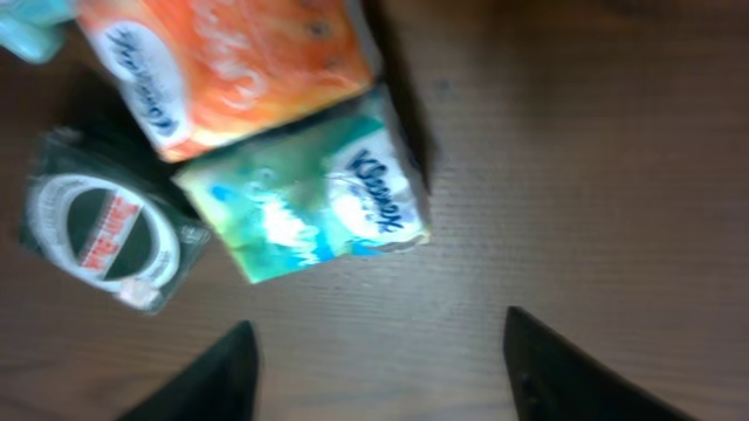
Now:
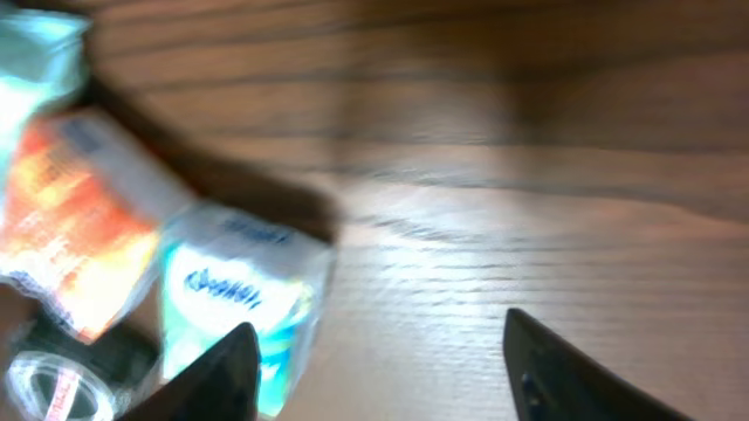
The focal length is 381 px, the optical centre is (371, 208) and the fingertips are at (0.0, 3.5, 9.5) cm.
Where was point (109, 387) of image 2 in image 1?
[172, 222]
